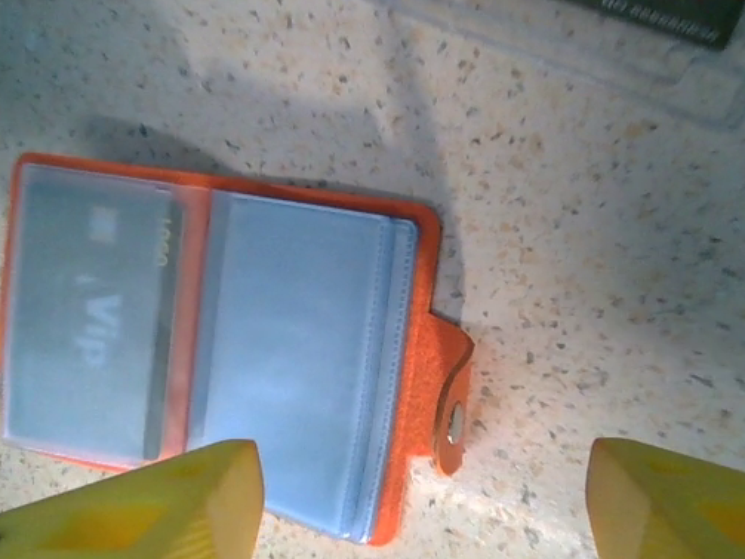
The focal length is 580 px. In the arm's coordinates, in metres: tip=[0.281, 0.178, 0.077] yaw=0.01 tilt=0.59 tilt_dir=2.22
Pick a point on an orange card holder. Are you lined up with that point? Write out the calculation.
Orange card holder: at (82, 214)
Going straight down, the gripper lands at: (517, 382)
Offset right in the image: about -0.134 m
Offset up in the image: about 0.048 m
Image right, in the arm's axes = (cos(yaw), sin(yaw)) = (cos(0.01), sin(0.01)) = (1.000, 0.010)
Image up, in the arm's axes = (-sin(yaw), cos(yaw)) = (-0.010, 1.000)
Move = offset right * image right + offset up * image up = -0.134 * (1.000, 0.010) + 0.048 * (-0.010, 1.000) = (-0.134, 0.047) m
Goal = tip + move = (0.281, 0.178) + (-0.134, 0.047) = (0.147, 0.225) m
Length of the move = sqrt((-0.134)^2 + 0.047^2) = 0.142 m
Lined up (within 0.02 m)? 0.142 >= 0.02, so no
